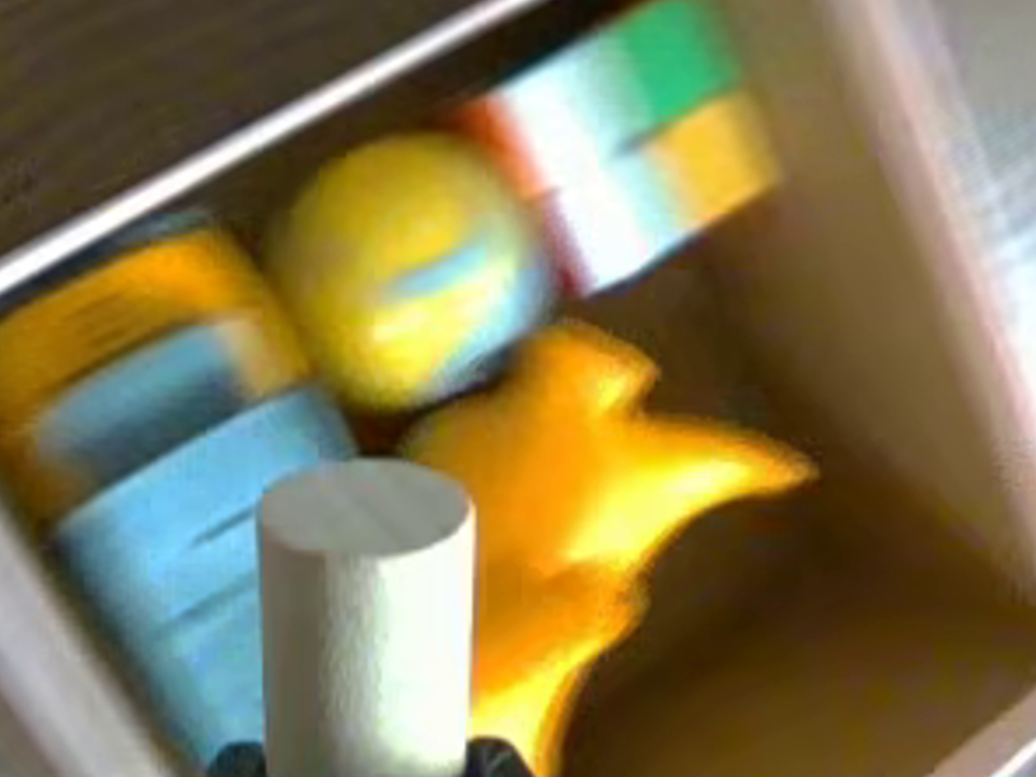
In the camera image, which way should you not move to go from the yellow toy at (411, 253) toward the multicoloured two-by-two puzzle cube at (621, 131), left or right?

left

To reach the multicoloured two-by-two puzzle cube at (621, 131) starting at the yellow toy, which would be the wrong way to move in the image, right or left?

left

